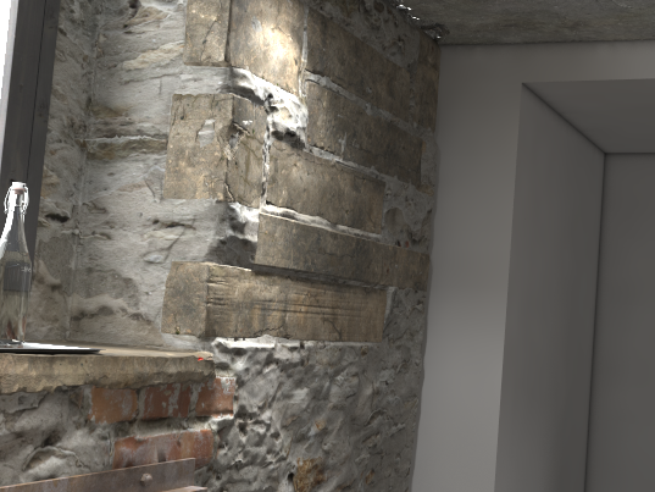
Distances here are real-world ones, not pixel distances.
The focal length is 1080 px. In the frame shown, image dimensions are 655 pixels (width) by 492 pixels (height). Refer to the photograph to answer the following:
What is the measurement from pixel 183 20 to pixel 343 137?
2.15 feet

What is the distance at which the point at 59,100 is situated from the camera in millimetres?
2558

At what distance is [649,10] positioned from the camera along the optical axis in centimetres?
313

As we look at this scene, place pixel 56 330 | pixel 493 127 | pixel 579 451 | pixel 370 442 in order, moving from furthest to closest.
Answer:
pixel 579 451 > pixel 493 127 > pixel 370 442 > pixel 56 330

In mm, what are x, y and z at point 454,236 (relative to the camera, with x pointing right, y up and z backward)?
(433, 33, -3667)

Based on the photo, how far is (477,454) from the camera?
3558 mm

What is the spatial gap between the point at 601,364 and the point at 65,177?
9.55 feet

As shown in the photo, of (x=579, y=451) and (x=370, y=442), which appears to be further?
(x=579, y=451)

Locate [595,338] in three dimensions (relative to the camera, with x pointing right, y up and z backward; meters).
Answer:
(1.20, -0.42, -4.77)

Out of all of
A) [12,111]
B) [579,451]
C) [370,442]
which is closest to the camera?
[12,111]

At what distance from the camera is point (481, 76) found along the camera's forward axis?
3.68 meters

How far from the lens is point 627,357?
4.70 m

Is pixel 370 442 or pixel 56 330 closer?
pixel 56 330

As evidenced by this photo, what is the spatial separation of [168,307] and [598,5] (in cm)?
157

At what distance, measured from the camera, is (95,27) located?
8.72 feet

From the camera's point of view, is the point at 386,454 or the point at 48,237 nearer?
the point at 48,237

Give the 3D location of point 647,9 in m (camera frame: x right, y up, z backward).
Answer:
(0.94, 0.70, -3.12)

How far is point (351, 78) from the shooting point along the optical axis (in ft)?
10.1

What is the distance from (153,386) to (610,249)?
9.84ft

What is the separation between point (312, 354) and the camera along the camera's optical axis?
292cm

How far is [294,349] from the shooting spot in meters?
2.83

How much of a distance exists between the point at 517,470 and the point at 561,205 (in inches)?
41.6

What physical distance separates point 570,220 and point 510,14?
1.23 m
